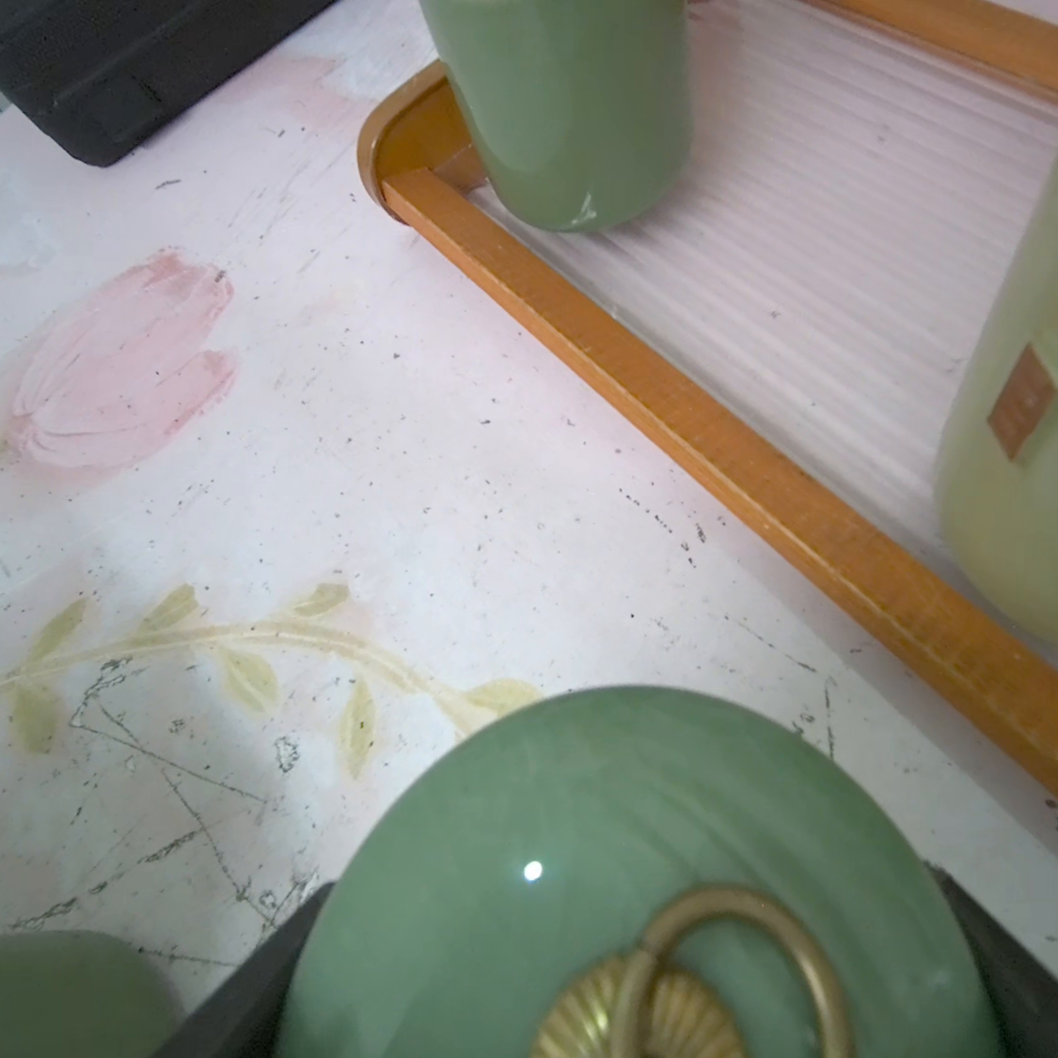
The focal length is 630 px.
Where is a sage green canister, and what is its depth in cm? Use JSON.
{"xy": [568, 76], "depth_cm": 17.1}
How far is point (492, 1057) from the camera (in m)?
0.062
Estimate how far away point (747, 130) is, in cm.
23.6
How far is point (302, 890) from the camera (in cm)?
17.1
